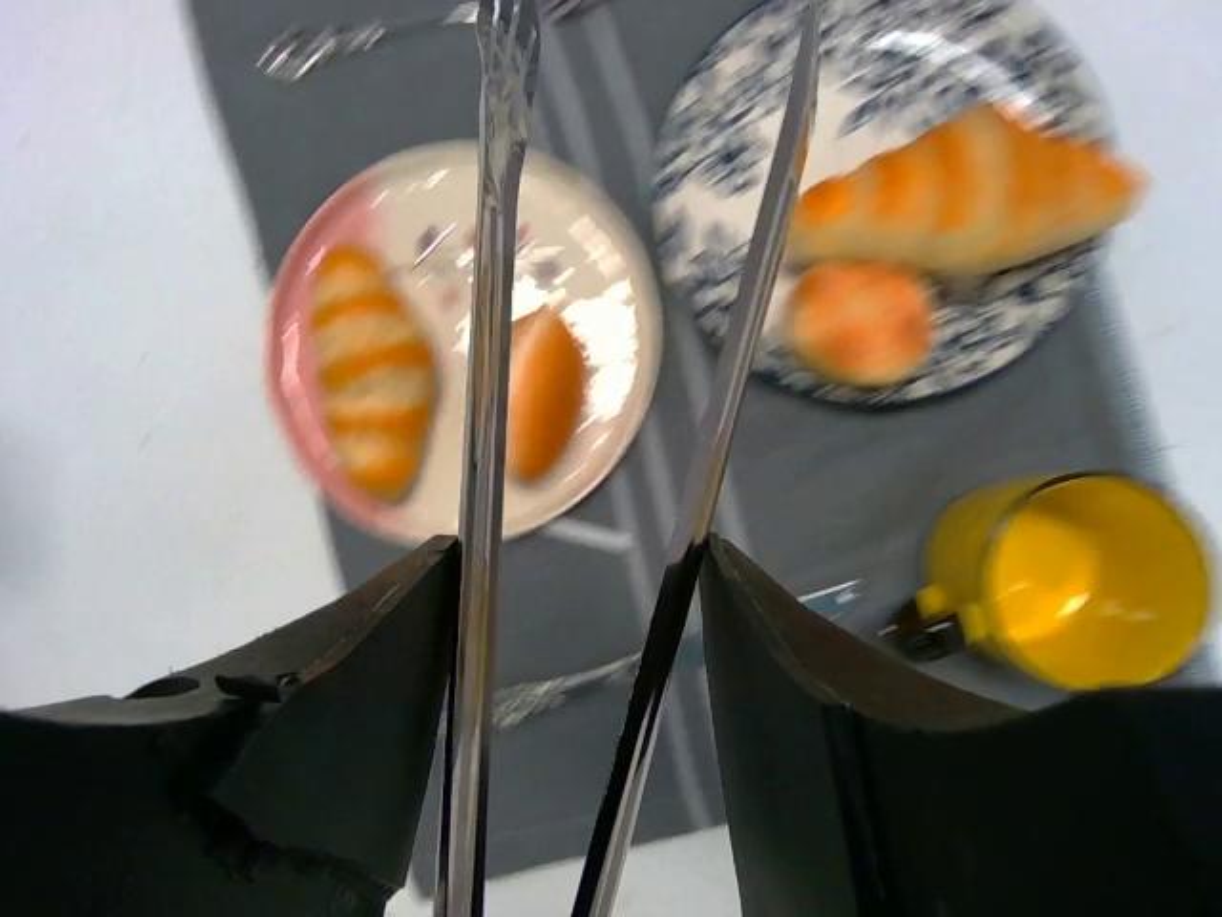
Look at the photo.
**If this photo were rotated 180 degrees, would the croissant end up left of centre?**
yes

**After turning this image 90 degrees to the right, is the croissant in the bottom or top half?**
bottom

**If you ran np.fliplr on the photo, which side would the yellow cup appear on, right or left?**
left

